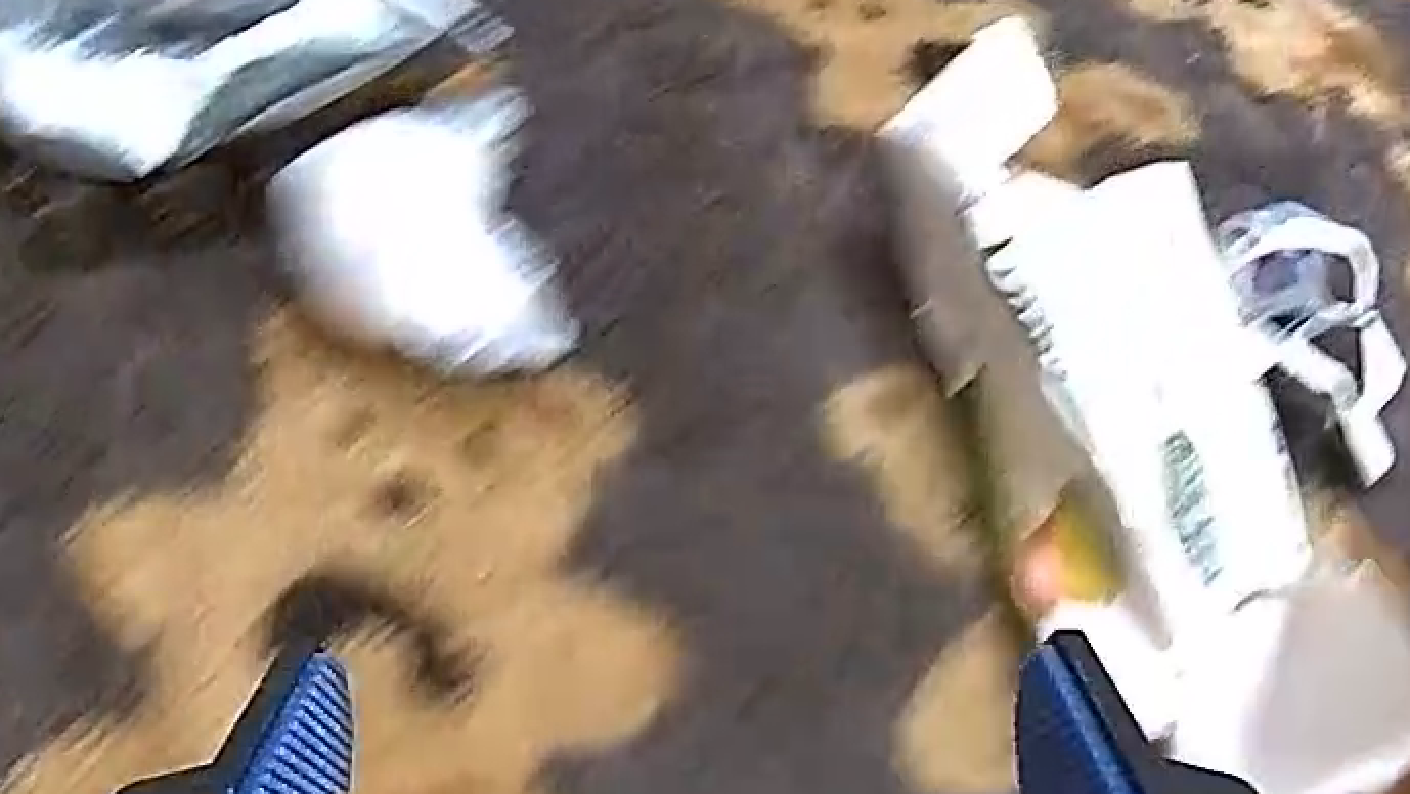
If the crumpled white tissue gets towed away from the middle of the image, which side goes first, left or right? left
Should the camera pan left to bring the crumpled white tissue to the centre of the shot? yes
